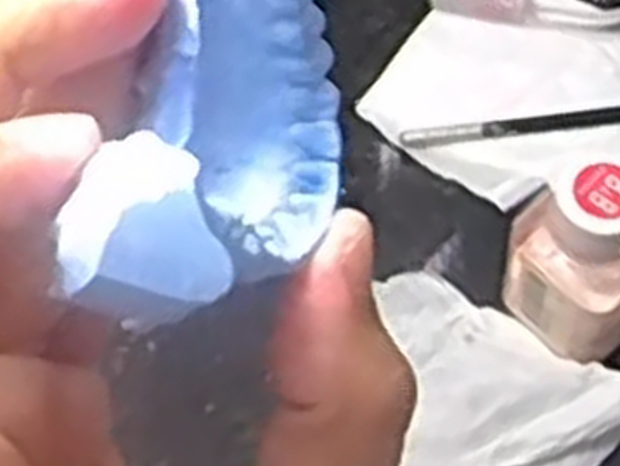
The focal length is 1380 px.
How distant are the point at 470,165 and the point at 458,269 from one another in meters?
0.043

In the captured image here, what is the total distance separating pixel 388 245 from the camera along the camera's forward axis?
458 mm

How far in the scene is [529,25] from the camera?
1.641 ft

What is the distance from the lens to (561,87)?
48.7cm

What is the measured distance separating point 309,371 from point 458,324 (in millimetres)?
250

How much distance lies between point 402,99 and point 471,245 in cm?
6.4

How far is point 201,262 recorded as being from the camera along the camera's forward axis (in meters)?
0.153

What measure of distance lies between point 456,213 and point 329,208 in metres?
0.261

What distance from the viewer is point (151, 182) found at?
6.06 inches

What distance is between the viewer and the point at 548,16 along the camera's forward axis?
0.498 meters

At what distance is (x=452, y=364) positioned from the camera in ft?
1.431

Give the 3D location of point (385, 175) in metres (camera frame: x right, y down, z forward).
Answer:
(0.026, -0.020, 0.474)

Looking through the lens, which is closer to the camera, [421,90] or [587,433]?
[587,433]

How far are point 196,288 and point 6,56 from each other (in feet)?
0.148

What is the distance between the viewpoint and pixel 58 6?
0.179 metres

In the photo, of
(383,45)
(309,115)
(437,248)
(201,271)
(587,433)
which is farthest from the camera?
(383,45)

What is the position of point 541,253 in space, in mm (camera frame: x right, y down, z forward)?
(71, 6, 417)

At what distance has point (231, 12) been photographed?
0.629ft

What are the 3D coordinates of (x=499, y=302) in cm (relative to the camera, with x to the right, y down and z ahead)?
(6.2, 2.3, 44.7)

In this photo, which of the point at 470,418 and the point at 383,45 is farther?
the point at 383,45

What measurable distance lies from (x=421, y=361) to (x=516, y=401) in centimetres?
3.5

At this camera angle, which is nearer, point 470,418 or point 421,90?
point 470,418

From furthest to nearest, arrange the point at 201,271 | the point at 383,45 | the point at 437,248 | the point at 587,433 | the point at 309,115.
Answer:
1. the point at 383,45
2. the point at 437,248
3. the point at 587,433
4. the point at 309,115
5. the point at 201,271
